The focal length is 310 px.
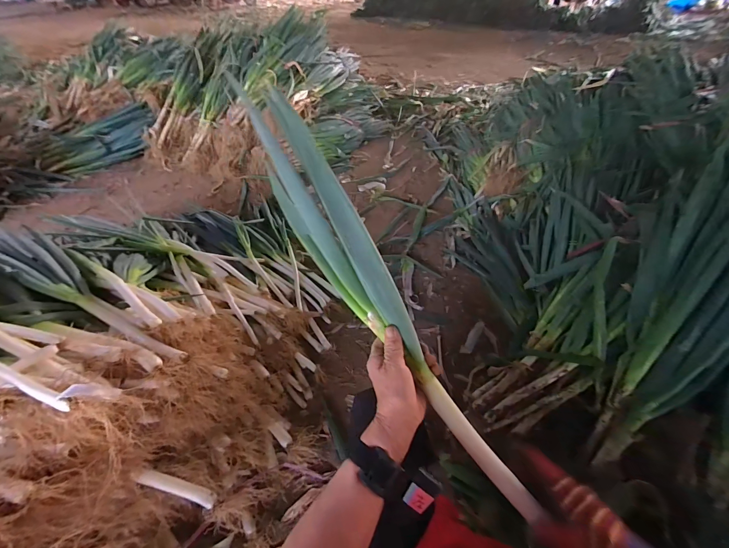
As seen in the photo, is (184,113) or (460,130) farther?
(184,113)

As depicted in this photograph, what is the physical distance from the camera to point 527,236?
1.10 meters

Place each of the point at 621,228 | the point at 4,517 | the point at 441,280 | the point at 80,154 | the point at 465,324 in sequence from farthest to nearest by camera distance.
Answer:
the point at 80,154 > the point at 441,280 > the point at 465,324 > the point at 621,228 > the point at 4,517

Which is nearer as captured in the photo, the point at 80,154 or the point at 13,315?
the point at 13,315

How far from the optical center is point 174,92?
1.91 meters

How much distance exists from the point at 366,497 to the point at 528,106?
1.46m

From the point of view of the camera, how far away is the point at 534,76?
1287 millimetres

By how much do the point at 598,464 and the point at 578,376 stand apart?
0.18 metres

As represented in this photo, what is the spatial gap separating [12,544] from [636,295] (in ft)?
3.64

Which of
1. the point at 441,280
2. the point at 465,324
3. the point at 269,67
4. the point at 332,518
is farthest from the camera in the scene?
the point at 269,67

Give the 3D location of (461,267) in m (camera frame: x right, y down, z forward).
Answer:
(0.360, -0.022, 1.163)

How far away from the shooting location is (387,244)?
1.29 metres

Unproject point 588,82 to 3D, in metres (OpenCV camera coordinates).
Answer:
(0.802, -0.686, 1.122)

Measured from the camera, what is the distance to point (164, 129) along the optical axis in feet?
6.16

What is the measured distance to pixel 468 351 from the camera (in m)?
0.97

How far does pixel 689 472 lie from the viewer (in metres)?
0.62

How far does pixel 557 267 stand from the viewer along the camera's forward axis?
0.91m

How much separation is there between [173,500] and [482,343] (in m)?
0.87

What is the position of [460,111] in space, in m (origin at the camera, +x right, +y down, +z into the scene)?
(0.631, -1.065, 2.049)

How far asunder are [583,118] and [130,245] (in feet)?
5.19

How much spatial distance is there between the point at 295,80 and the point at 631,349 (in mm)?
1880

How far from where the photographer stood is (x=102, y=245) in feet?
3.35

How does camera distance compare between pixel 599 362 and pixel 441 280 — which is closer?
pixel 599 362
